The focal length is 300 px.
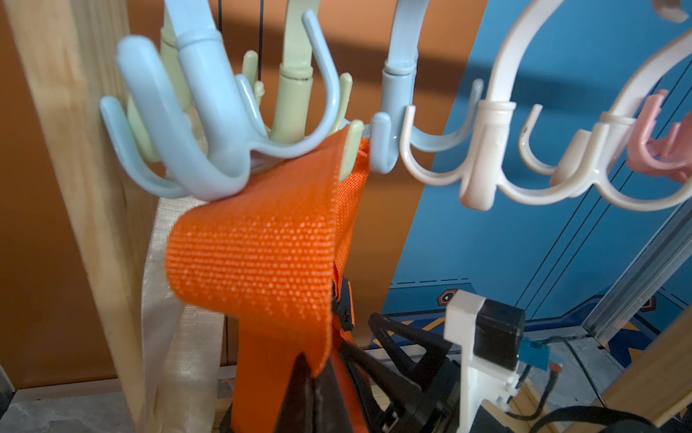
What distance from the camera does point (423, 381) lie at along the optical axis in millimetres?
289

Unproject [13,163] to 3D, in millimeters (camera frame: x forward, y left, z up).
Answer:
(263, 337, 51)

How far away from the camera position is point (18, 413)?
380mm

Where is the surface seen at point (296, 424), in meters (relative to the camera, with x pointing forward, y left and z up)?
(0.066, 0.011, -0.043)

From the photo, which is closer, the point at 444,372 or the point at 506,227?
the point at 444,372

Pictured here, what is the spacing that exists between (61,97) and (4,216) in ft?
1.158

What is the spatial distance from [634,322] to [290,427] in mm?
968

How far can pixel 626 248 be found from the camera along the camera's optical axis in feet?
2.256

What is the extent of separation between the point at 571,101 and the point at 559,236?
0.856 ft

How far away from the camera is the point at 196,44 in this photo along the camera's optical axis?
7.6cm

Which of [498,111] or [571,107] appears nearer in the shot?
[498,111]

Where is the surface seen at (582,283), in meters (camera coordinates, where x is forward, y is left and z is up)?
(0.718, -0.513, -0.135)

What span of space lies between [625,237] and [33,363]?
1071mm

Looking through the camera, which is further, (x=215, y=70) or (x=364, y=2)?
(x=364, y=2)

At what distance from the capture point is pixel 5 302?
1.113 feet

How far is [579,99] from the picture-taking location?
437 mm

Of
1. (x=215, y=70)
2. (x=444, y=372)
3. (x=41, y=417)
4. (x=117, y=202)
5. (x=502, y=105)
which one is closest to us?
(x=215, y=70)

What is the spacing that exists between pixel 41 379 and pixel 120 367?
482 mm

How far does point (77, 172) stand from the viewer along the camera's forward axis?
94 mm

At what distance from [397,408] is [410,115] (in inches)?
8.52

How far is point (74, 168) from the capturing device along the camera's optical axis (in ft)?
0.307

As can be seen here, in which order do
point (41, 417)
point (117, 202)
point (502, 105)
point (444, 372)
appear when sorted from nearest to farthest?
point (117, 202)
point (502, 105)
point (444, 372)
point (41, 417)

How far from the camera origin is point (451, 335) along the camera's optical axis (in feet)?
0.748
